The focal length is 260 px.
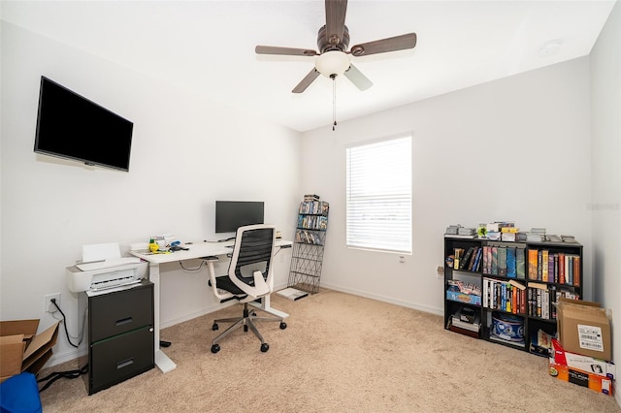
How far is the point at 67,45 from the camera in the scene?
2133 millimetres

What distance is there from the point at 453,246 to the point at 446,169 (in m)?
0.90

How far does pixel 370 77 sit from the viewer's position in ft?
8.65

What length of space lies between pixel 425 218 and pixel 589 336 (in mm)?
1635

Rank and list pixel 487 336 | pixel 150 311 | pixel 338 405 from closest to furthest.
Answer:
1. pixel 338 405
2. pixel 150 311
3. pixel 487 336

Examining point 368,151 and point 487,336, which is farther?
point 368,151

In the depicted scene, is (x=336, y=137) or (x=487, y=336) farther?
(x=336, y=137)

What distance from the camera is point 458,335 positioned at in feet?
8.31

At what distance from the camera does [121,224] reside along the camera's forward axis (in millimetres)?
2422

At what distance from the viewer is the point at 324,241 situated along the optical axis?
13.5 ft

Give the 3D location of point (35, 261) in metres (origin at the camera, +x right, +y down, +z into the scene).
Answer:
(-2.13, 0.42, 1.99)

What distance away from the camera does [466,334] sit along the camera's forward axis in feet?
8.32

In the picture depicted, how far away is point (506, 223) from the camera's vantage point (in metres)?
2.53

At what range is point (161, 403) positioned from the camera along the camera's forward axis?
166 centimetres

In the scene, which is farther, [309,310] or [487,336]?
[309,310]

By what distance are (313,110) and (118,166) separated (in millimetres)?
2341

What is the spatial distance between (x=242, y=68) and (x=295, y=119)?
4.81 ft

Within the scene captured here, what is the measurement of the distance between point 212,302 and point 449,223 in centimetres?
299

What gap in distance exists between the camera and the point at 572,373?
72.6 inches

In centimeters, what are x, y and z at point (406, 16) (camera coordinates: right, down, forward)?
(67, -134, 182)

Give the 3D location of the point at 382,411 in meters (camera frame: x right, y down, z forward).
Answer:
(0.45, 1.27, 1.59)

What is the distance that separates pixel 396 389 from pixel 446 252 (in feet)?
4.87

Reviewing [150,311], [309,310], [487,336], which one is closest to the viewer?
[150,311]
